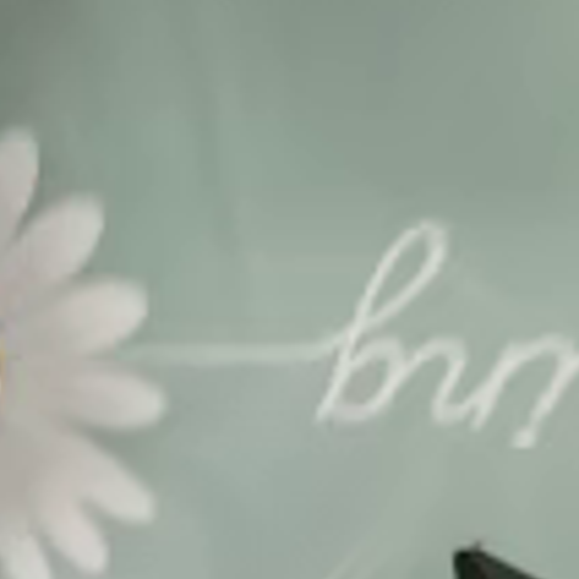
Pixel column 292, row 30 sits 232 mm from the camera.
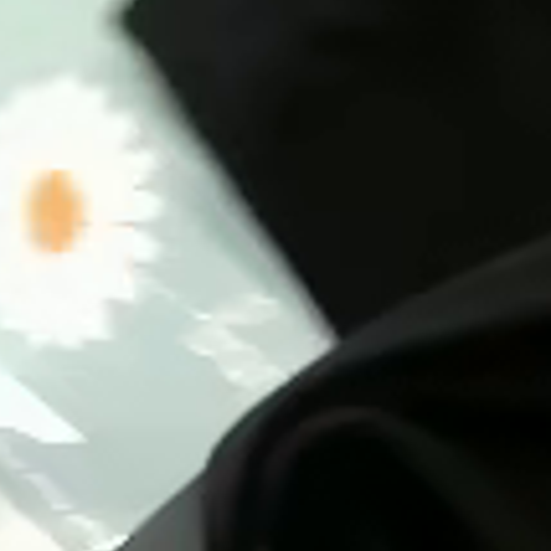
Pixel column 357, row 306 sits 449 mm from the camera.
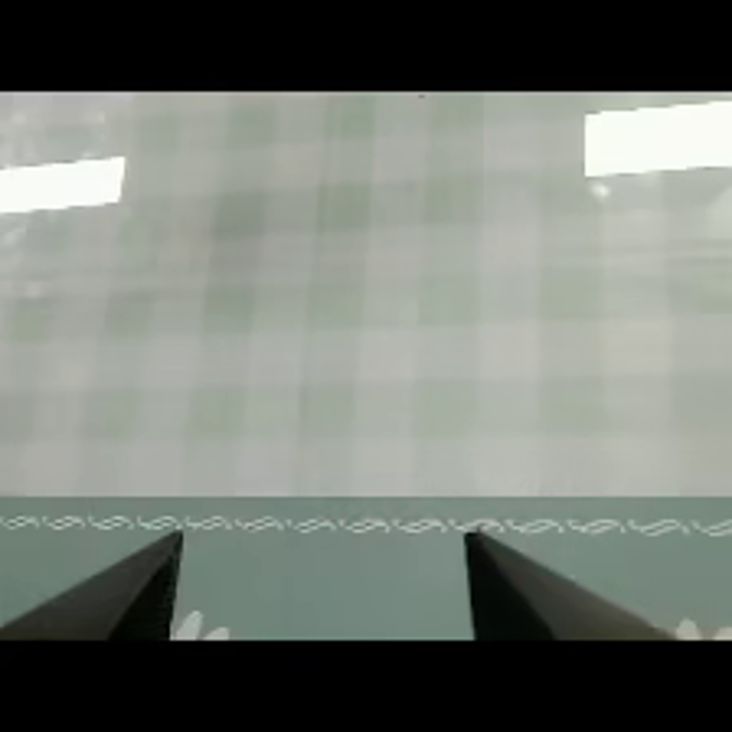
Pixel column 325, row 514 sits 492 mm from the camera.
